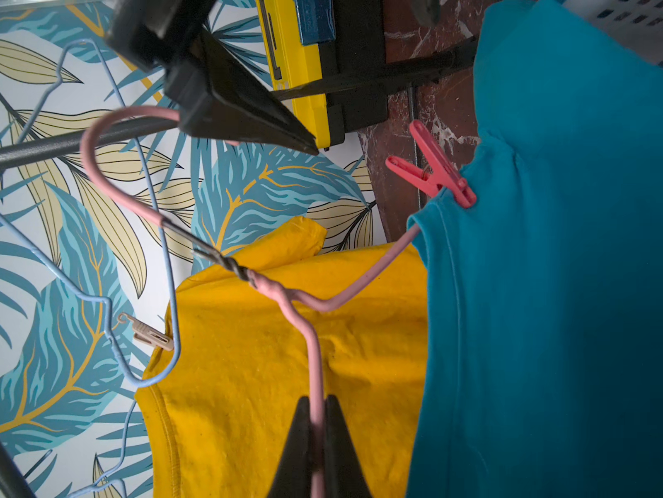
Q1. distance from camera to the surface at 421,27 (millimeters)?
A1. about 408mm

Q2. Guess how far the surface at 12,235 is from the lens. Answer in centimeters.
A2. about 51.4cm

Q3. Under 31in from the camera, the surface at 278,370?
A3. yes

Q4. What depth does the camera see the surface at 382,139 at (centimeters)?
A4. about 58.2cm

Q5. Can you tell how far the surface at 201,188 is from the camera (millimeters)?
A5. about 606mm

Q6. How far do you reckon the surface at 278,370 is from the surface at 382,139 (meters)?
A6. about 0.459m

